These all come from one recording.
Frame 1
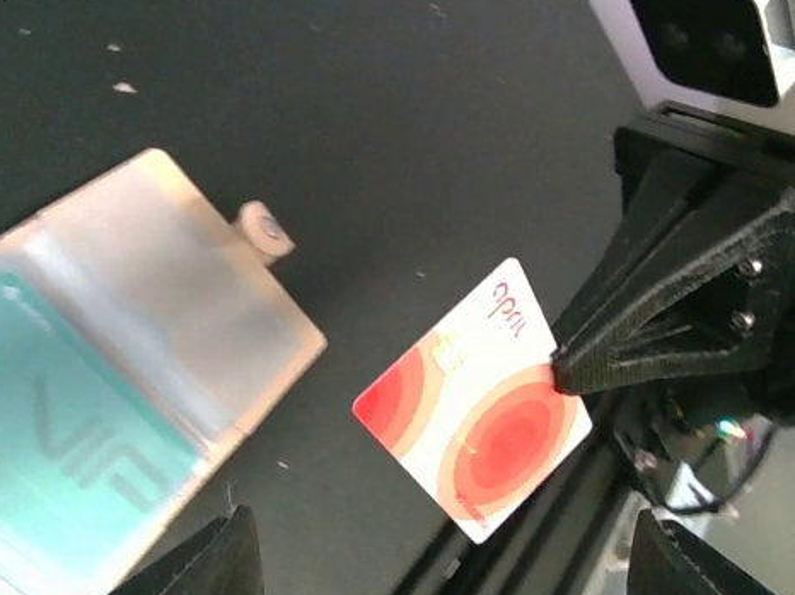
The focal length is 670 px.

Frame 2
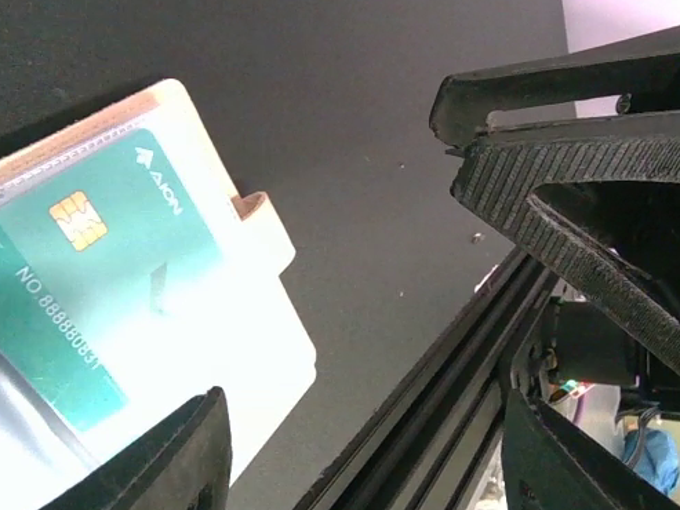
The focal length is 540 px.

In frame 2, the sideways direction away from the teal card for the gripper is right.
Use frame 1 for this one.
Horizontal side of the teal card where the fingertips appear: right
